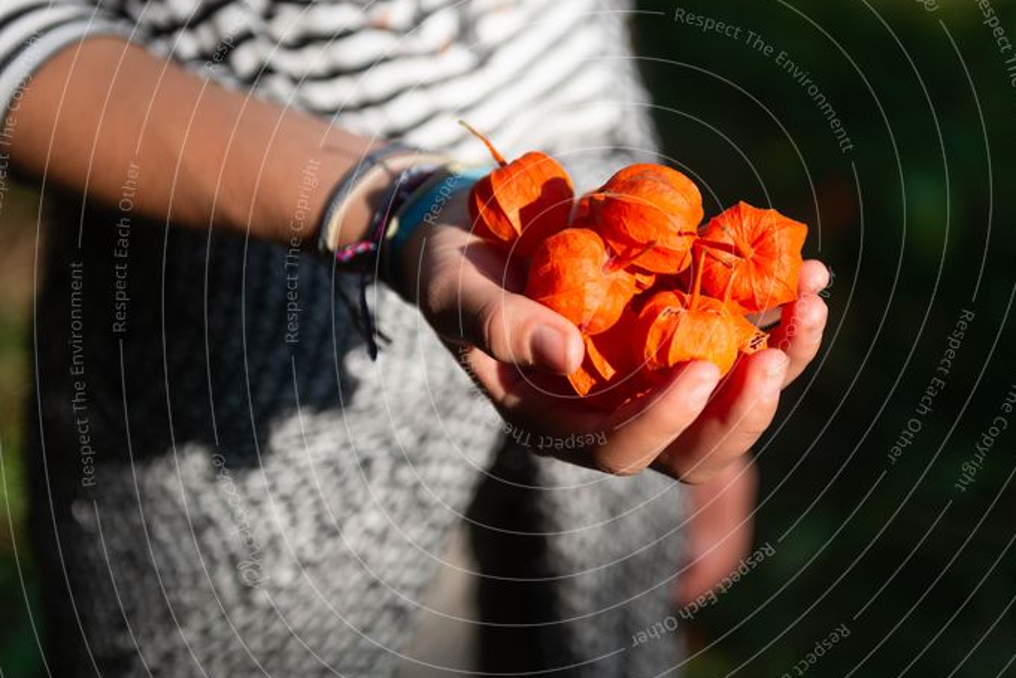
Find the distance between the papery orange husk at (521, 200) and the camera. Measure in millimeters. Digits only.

535

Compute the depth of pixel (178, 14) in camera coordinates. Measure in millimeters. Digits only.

575

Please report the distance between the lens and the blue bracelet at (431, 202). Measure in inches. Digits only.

21.7

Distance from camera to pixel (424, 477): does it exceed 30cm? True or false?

true

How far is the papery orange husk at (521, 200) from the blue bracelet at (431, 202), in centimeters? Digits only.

3.6

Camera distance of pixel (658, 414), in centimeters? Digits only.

50.9

